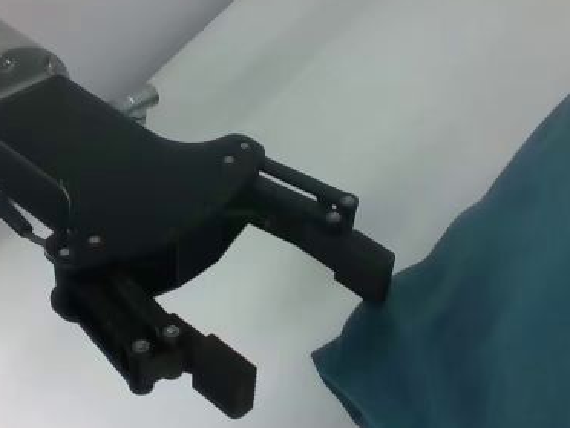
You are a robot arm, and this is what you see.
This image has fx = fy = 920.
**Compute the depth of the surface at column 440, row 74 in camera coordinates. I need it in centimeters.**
About 50.8cm.

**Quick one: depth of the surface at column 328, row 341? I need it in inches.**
About 16.3in.

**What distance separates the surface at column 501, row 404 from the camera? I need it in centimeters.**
About 33.7cm.

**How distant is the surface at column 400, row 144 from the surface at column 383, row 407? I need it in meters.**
About 0.167m.

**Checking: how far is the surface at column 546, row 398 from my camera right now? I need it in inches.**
About 12.9in.

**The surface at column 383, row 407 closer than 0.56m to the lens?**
Yep.

